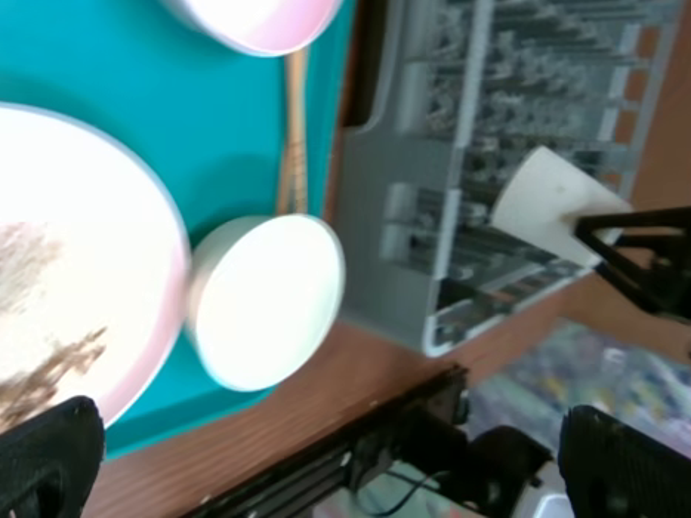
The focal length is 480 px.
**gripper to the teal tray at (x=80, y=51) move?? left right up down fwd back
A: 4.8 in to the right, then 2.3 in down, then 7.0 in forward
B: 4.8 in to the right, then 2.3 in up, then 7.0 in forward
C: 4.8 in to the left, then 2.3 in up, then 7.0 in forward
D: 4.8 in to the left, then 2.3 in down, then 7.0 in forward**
C: 4.8 in to the left, then 2.3 in up, then 7.0 in forward

